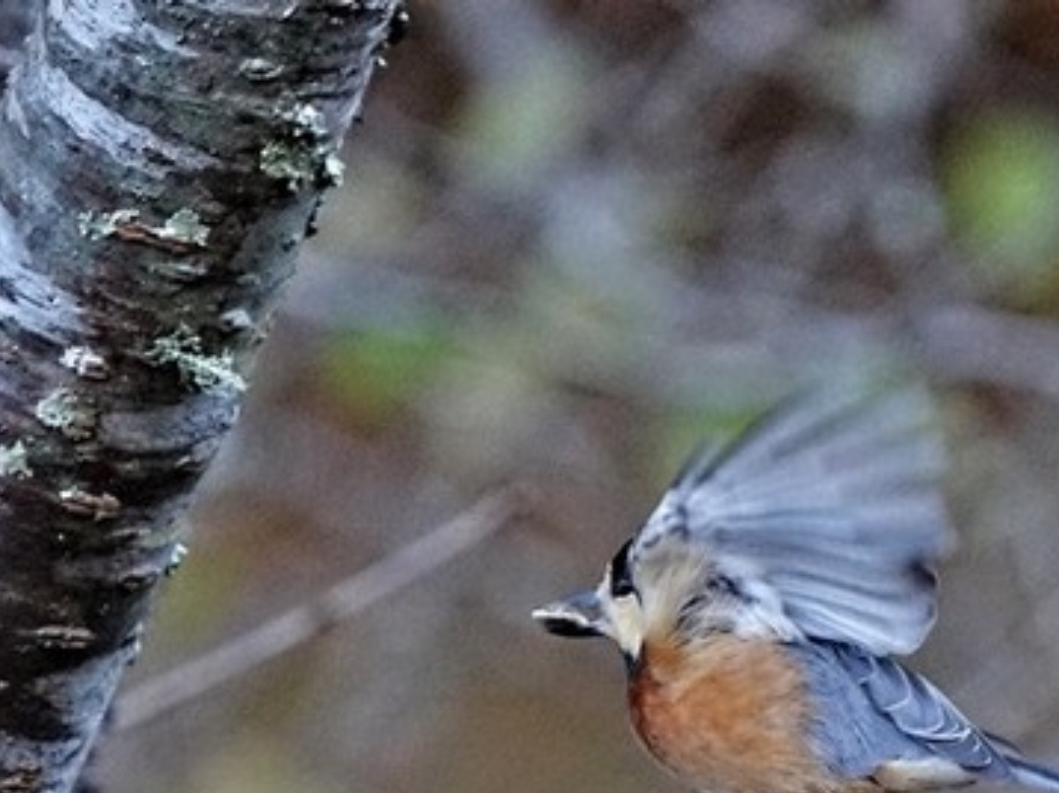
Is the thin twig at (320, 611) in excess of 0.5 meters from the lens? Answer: Yes.
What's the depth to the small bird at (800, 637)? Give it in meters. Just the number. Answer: 0.662
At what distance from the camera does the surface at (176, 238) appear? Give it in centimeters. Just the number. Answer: 56.0
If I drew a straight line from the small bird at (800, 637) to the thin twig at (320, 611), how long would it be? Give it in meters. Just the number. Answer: 0.147
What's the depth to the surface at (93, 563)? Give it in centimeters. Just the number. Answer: 59.6
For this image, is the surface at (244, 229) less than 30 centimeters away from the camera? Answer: No.
